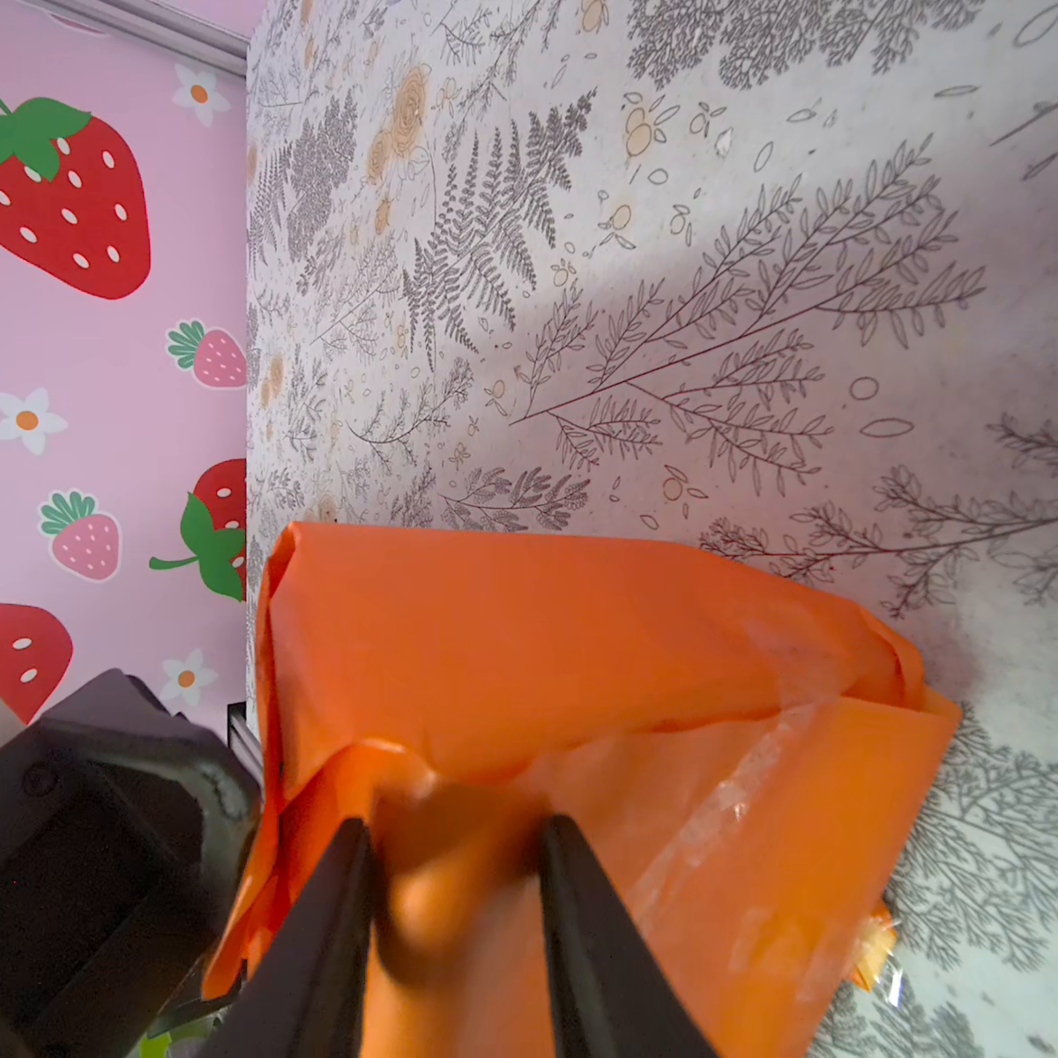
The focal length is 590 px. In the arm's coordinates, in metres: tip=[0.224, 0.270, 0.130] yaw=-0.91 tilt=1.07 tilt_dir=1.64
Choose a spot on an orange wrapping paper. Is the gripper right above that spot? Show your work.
Orange wrapping paper: at (741, 725)
Going straight down, the gripper lands at: (461, 856)
Offset right in the image ≈ 0.019 m
Offset up in the image ≈ 0.017 m
Image right, in the arm's axes = (cos(yaw), sin(yaw)) = (cos(-0.91), sin(-0.91)) = (0.614, -0.790)
Image up, in the arm's axes = (-sin(yaw), cos(yaw)) = (0.790, 0.614)
Move = offset right × image right + offset up × image up = 0.019 × (0.614, -0.790) + 0.017 × (0.790, 0.614) = (0.025, -0.005) m
Target = tip + move = (0.224, 0.270) + (0.025, -0.005) = (0.249, 0.265) m
Length of the move = √(0.025² + (-0.005)²) = 0.025 m
Lined up (within 0.02 m)? 0.025 ≥ 0.02, so no
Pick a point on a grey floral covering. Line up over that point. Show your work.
Grey floral covering: at (841, 292)
Going straight down, the gripper lands at: (461, 856)
Offset right in the image ≈ 0.005 m
Offset up in the image ≈ 0.111 m
Image right, in the arm's axes = (cos(yaw), sin(yaw)) = (cos(-0.91), sin(-0.91)) = (0.614, -0.790)
Image up, in the arm's axes = (-sin(yaw), cos(yaw)) = (0.790, 0.614)
Move = offset right × image right + offset up × image up = 0.005 × (0.614, -0.790) + 0.111 × (0.790, 0.614) = (0.091, 0.064) m
Target = tip + move = (0.224, 0.270) + (0.091, 0.064) = (0.315, 0.334) m
Length of the move = √(0.091² + 0.064²) = 0.111 m
Already lined up (within 0.02 m)? 0.111 ≥ 0.02, so no
